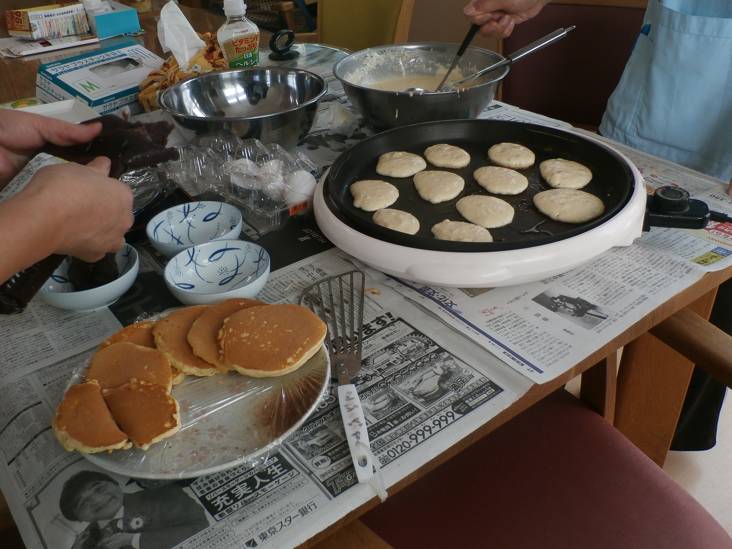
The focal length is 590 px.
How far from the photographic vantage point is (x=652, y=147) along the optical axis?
1.27 meters

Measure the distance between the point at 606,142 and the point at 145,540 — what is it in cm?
112

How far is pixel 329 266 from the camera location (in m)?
0.90

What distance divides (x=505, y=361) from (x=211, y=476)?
360mm

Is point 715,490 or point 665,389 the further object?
point 715,490

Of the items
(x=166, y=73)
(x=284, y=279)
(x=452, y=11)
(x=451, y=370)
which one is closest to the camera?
(x=451, y=370)

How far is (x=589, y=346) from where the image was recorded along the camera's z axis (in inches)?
28.6

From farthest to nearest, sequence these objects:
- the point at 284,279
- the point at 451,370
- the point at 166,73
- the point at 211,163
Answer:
the point at 166,73, the point at 211,163, the point at 284,279, the point at 451,370

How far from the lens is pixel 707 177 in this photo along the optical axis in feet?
3.57

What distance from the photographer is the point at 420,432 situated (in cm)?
63

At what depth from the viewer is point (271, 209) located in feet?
3.25

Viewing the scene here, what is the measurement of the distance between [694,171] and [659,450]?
23.8 inches

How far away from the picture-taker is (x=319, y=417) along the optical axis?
0.65m

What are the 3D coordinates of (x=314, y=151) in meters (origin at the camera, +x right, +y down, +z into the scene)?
(-0.11, -0.26, 1.24)

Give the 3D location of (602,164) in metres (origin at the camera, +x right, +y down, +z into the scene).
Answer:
(0.42, -0.19, 1.04)

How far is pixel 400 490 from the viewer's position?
0.75 meters

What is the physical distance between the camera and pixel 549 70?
5.92 feet

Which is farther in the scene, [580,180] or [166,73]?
[166,73]

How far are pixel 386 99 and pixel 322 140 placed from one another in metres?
0.20

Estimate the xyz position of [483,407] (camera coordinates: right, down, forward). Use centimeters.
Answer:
(13, 15, 65)

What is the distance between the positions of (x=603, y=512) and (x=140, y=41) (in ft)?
7.00

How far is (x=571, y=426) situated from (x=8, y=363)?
847 mm

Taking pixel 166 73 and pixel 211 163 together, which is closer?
pixel 211 163
